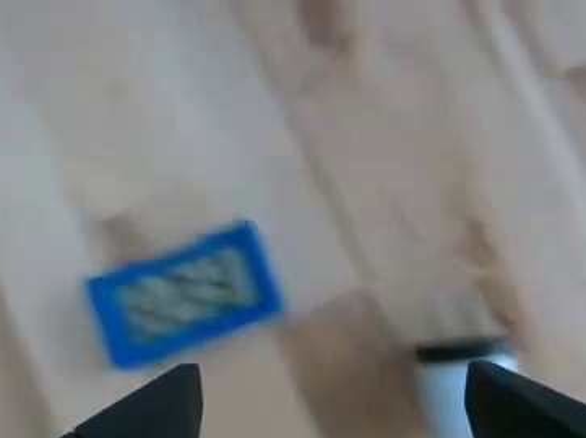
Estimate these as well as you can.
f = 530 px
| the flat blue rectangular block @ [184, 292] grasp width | 3 centimetres |
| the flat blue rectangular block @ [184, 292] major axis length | 6 centimetres |
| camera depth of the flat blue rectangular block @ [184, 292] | 19 centimetres |
